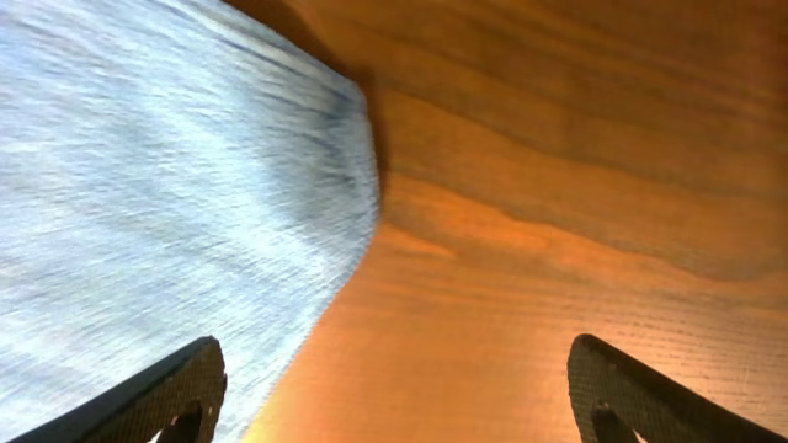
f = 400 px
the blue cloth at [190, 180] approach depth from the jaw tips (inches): 2
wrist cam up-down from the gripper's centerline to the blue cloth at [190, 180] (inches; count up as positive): +1
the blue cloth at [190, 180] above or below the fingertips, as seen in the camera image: above
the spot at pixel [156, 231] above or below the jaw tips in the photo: above
